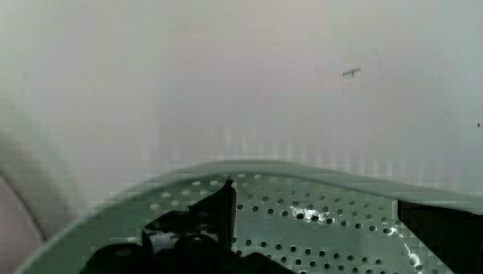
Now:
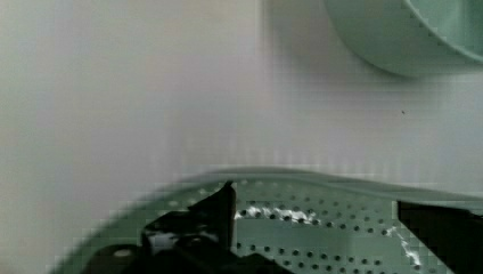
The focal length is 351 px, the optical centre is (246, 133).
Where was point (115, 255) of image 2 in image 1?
on the gripper
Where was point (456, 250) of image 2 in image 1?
on the gripper
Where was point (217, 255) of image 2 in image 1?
on the gripper
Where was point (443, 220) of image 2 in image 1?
on the gripper
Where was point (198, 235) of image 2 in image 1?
on the gripper
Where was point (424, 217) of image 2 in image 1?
on the gripper
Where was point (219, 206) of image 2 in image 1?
on the gripper
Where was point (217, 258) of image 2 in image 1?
on the gripper
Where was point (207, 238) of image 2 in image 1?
on the gripper
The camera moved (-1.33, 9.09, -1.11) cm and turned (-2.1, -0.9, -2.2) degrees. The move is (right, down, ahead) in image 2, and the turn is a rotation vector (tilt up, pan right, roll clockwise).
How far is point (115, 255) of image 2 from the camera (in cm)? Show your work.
Same point in image 1: it moves with the camera, so can't triangulate
Depth ≈ 9.2 cm
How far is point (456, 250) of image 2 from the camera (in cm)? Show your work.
Same point in image 1: it moves with the camera, so can't triangulate
Depth ≈ 12.7 cm
